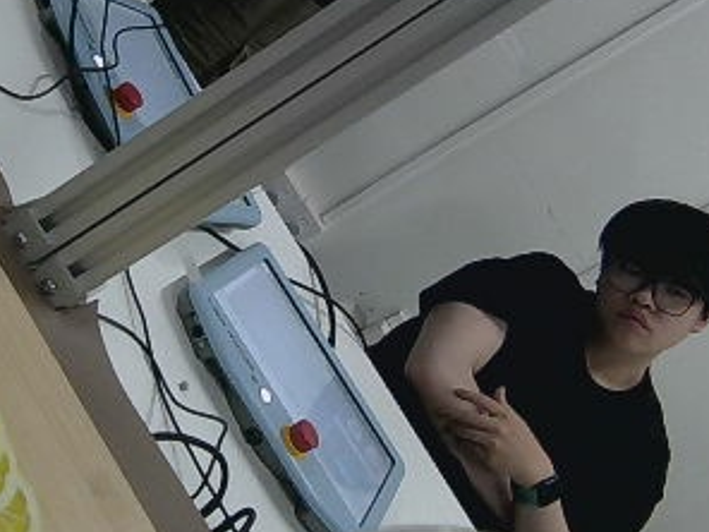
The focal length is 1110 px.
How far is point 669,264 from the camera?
5.319ft

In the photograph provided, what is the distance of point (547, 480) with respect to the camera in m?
1.511

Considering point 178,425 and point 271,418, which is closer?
point 178,425

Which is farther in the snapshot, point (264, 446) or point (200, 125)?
point (264, 446)

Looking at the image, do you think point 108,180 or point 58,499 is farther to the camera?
point 108,180

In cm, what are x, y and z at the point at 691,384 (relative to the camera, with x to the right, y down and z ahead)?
(75.7, 26.5, 254.1)

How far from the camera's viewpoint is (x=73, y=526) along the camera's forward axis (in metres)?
0.562

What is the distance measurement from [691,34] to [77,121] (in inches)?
66.17

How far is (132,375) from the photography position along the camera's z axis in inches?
35.46

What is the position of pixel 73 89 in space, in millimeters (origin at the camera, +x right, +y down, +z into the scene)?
(-271, -169, 1051)

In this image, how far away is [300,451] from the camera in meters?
1.005

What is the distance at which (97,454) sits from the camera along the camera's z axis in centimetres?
60.6

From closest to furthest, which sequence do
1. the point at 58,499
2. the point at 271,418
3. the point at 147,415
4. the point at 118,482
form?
the point at 58,499 → the point at 118,482 → the point at 147,415 → the point at 271,418

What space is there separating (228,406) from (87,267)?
0.390m

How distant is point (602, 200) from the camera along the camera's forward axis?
2.489 meters

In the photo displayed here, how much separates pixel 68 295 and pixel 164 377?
30.3 cm

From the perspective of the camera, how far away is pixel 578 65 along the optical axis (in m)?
2.412

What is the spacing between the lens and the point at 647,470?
1708 millimetres

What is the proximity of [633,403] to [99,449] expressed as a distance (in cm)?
125.1

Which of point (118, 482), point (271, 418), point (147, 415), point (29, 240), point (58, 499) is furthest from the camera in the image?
point (271, 418)

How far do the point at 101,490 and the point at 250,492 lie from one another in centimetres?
39.0

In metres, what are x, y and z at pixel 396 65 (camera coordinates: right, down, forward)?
(0.022, -0.105, 0.578)

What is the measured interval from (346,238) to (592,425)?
106.7 centimetres
